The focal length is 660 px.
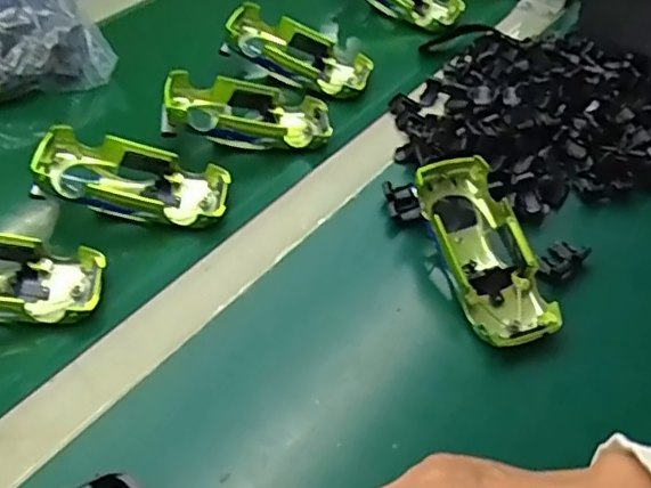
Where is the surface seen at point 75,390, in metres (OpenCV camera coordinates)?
(-0.144, 0.084, 0.379)

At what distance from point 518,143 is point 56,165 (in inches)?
13.54

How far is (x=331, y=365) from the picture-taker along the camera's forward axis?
39.5cm

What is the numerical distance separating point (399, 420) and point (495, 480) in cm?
10.1

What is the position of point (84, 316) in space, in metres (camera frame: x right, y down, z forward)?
(-0.153, 0.046, 0.419)

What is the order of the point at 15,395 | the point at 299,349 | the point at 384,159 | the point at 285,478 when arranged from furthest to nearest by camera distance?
the point at 384,159 → the point at 15,395 → the point at 299,349 → the point at 285,478

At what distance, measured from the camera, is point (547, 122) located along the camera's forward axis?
0.508m

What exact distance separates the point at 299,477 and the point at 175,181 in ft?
0.817

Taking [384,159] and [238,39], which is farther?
[238,39]

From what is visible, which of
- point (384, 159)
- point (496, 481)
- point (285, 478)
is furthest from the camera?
point (384, 159)

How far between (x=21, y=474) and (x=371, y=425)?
0.189m

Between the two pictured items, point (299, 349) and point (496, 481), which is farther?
point (299, 349)

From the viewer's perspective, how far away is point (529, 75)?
567 mm

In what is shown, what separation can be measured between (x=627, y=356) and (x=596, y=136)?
0.187m

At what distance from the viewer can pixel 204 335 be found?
408 mm

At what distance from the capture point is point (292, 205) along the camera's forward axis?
0.479 m

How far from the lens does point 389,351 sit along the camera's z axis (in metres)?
0.406

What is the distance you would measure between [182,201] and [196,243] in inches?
1.55

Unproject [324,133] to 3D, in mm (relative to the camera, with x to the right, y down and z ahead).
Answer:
(-1, -90, 537)

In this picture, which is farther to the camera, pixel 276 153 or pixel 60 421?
pixel 276 153

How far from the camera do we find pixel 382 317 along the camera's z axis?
42.3 centimetres

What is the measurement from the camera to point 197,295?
0.428m

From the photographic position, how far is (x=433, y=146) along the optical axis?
20.19 inches
